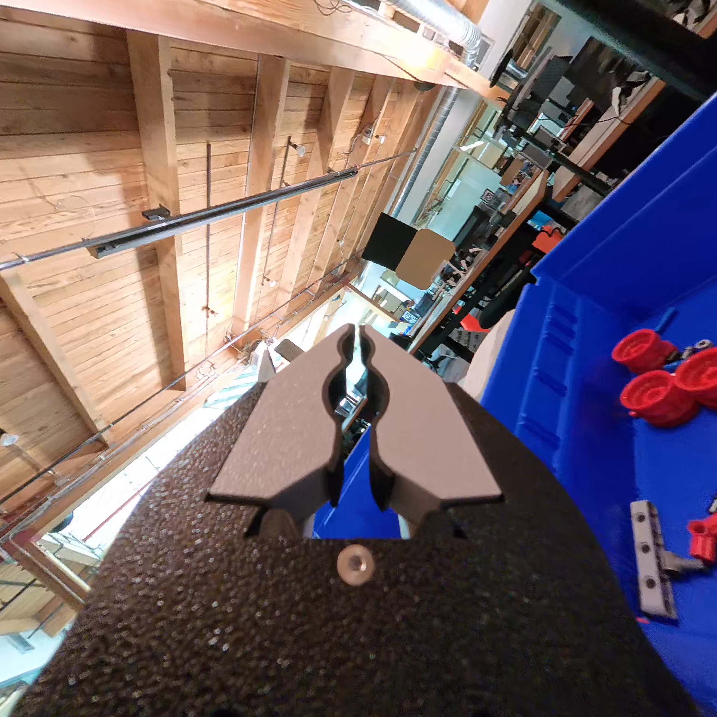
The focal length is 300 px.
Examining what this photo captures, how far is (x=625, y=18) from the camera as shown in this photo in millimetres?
441

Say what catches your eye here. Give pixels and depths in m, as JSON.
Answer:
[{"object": "red wheels", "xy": [659, 388], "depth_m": 0.192}, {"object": "grey beam", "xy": [651, 562], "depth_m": 0.142}]

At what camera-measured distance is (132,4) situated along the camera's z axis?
4.710ft

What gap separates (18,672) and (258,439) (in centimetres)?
603.2

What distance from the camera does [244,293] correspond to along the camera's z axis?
4867 mm

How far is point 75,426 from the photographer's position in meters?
3.739

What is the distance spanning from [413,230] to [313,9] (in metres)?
2.157

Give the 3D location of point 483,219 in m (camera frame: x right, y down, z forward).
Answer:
(0.871, -0.965, 2.092)

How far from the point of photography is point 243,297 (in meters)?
4.921

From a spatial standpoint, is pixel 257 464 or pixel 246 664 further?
pixel 257 464

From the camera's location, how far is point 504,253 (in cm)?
151.6

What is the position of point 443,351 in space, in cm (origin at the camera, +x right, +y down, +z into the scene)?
(83.6, -6.4, 296.0)

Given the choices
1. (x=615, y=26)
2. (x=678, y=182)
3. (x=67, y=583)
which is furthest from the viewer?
(x=67, y=583)

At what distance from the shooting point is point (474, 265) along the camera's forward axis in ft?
5.835

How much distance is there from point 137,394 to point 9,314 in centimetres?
224.4

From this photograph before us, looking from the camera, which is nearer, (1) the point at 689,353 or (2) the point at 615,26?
(1) the point at 689,353

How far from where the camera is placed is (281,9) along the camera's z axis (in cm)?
208.5

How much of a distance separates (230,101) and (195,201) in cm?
98.5
